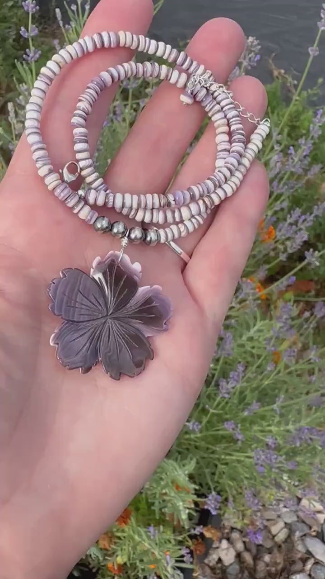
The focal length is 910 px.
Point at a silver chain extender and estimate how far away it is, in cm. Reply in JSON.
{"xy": [221, 88], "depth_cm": 36.1}
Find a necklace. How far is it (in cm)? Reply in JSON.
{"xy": [173, 216], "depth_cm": 34.7}
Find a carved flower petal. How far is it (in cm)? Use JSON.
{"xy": [77, 297], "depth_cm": 32.0}
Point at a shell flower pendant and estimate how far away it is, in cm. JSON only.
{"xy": [107, 317], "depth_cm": 32.6}
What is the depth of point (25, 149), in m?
0.34
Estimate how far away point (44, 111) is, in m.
0.34
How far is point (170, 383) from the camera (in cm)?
33.0
